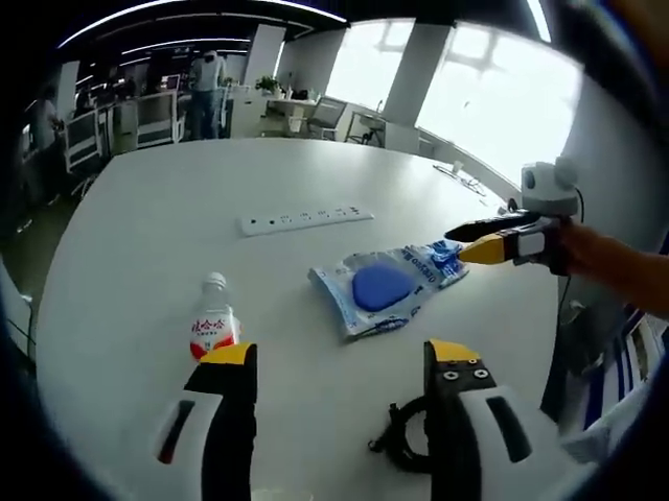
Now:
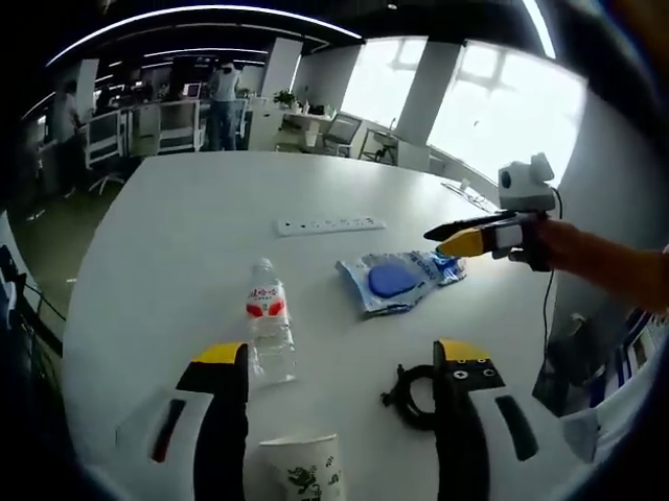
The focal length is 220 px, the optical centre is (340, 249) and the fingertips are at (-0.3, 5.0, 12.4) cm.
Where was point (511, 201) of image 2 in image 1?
[534, 203]
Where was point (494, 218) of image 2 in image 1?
[514, 221]
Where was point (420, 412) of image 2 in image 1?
[415, 455]
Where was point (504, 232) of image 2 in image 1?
[527, 239]
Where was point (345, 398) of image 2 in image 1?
[324, 446]
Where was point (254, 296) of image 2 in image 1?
[197, 329]
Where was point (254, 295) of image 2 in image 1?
[198, 328]
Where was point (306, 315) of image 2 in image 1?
[277, 337]
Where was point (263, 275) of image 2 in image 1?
[215, 295]
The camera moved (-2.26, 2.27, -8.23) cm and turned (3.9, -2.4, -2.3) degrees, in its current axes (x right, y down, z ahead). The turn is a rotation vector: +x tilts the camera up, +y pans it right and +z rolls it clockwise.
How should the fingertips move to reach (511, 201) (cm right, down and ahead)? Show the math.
Same point in image 1: (534, 203)
Lens distortion: too large to triangulate
Estimated depth ≈ 21.2 cm
Right of the camera ≈ 21.6 cm
Down from the camera ≈ -6.0 cm
From the fingertips = (right, down, depth) - fingertips = (21.6, -6.0, 21.2) - (-0.3, 5.0, 12.4) = (21.9, -11.0, 8.8) cm
Between the fingers? no
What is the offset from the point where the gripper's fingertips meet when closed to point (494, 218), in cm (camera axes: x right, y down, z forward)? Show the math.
Same point in image 1: (514, 221)
Lens distortion: too large to triangulate
Estimated depth ≈ 24.0 cm
Right of the camera ≈ 20.6 cm
Down from the camera ≈ -4.1 cm
From the fingertips = (right, down, depth) - fingertips = (20.6, -4.1, 24.0) - (-0.3, 5.0, 12.4) = (20.9, -9.1, 11.6) cm
Between the fingers? no
